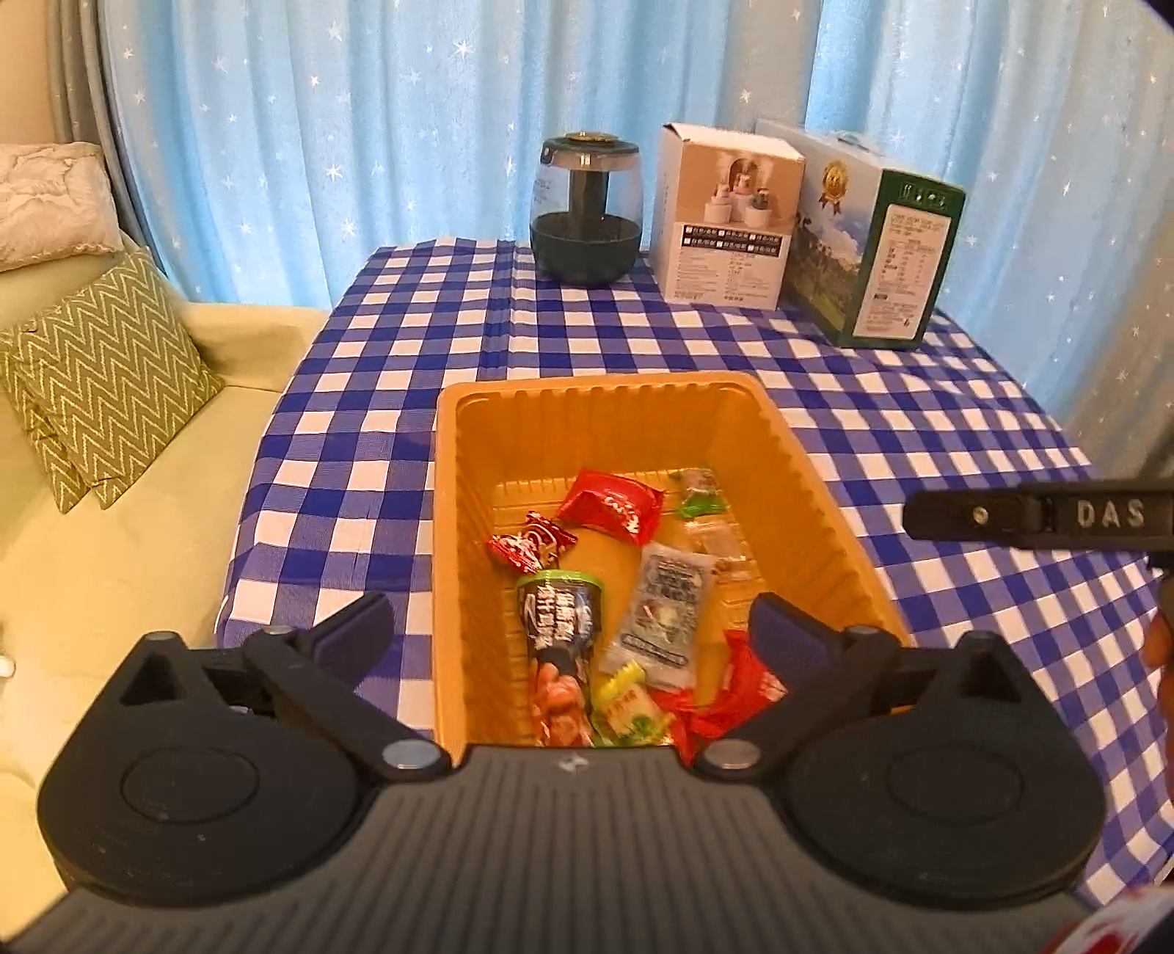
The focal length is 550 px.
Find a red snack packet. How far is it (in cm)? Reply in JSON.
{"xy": [617, 505], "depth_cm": 32.8}
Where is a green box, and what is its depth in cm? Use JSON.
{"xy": [874, 227], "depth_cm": 44.1}
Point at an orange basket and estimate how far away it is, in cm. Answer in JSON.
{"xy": [511, 442], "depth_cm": 35.6}
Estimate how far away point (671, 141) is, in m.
0.51
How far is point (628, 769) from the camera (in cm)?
5.8
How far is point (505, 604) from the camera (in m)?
0.30
